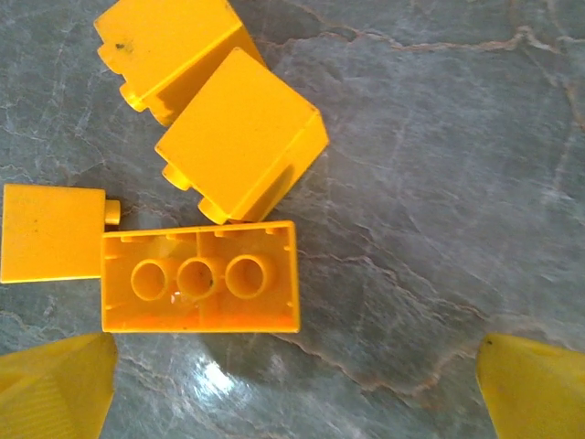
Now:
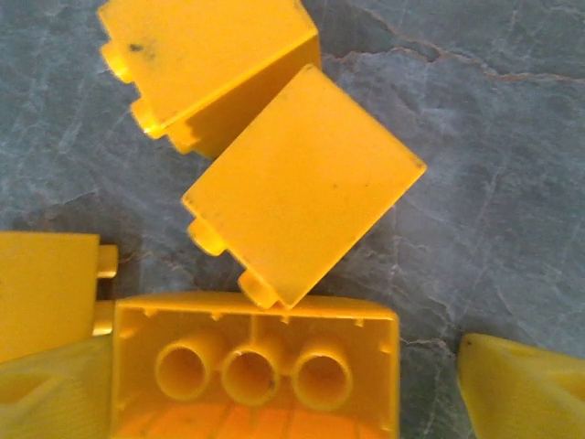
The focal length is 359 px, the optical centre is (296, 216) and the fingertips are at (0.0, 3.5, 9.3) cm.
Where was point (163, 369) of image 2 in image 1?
[136, 280]
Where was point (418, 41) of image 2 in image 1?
[340, 26]
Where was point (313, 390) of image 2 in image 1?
[243, 288]
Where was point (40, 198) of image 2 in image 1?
[63, 170]
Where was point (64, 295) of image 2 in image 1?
[81, 234]
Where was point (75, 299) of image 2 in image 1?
[89, 237]
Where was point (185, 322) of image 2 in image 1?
[152, 245]
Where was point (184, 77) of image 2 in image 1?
[153, 64]
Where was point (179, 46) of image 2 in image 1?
[148, 42]
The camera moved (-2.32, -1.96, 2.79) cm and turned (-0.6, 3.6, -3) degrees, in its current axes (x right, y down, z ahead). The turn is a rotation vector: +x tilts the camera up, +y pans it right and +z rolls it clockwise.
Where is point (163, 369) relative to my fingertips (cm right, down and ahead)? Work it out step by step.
Same point in image 1: (136, 280)
Lens distortion: small
With the camera's turn undone = (136, 280) rotated by (0.6, -3.6, 3) degrees = (105, 269)
Disparity in y = 269 − 369 = -100 px
Pixels from centre = 269 − 216 = 53 px
Depth = (focal length × move down − pixels from centre × move ahead) ÷ disparity = (359 × (-1.96) − 53 × 2.79) ÷ (-100) = (-703.64 − 147.87) ÷ (-100) = -851.51 ÷ (-100) = 8.5 cm
Right of the camera = (x − centre x) × depth ÷ focal length = (163 − 296) × 8.5 ÷ 359 = -3.1 cm
Down from the camera = (y − centre y) × depth ÷ focal length = (369 − 216) × 8.5 ÷ 359 = 3.6 cm
From the fingertips = (right, down, depth) − fingertips = (-3.1, 3.6, 8.5) − (0.0, 3.5, 9.3) = (-3.1, 0.1, -0.8) cm
Is that point where the fingertips would close? maybe
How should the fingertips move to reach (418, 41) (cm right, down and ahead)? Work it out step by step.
Same point in image 1: (340, 26)
Lens distortion: small
With the camera's turn undone = (340, 26) rotated by (0.6, -3.6, 3) degrees = (327, 24)
Disparity in x = 327 − 418 = -91 px
Pixels from centre = 327 − 296 = 31 px
Depth = (focal length × move right − pixels from centre × move ahead) ÷ disparity = (359 × (-2.32) − 31 × 2.79) ÷ (-91) = (-832.88 − 86.49) ÷ (-91) = -919.37 ÷ (-91) = 10.1 cm
Right of the camera = (x − centre x) × depth ÷ focal length = (418 − 296) × 10.1 ÷ 359 = 3.4 cm
Down from the camera = (y − centre y) × depth ÷ focal length = (41 − 216) × 10.1 ÷ 359 = -4.9 cm
From the fingertips = (right, down, depth) − fingertips = (3.4, -4.9, 10.1) − (0.0, 3.5, 9.3) = (3.4, -8.4, 0.8) cm
Is that point where the fingertips would close? no
